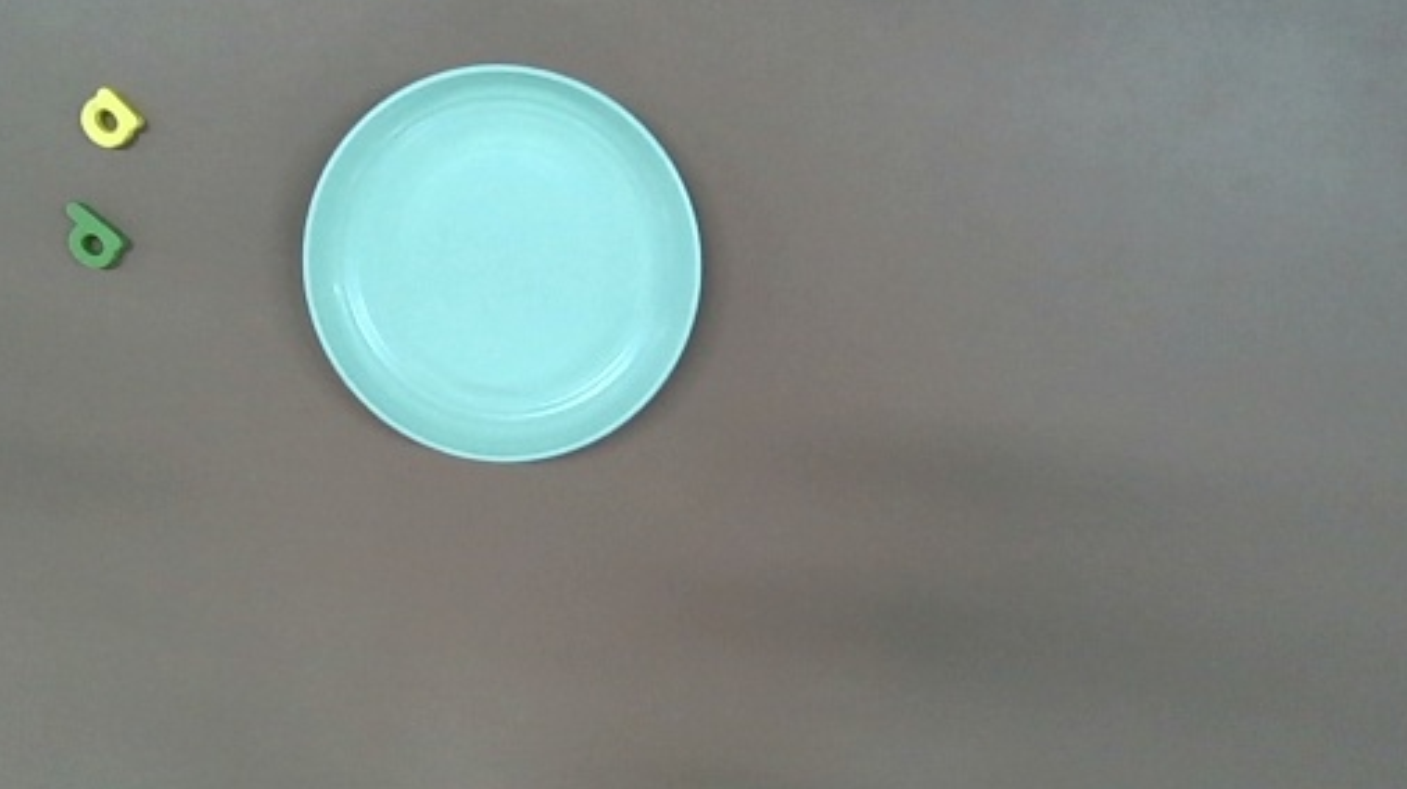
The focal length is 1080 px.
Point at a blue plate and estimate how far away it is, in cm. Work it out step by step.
Location: (499, 229)
Edge pixels: (304, 262), (699, 262)
Span in the image = 699 - 304 = 395 px
True span: about 19.8 cm
Distance = focal length * true span / span in the image = 1080 * 19.8 / 395 = 54.1 cm
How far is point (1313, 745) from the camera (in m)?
0.653
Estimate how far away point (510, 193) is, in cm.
54.8
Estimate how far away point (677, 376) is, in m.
0.583
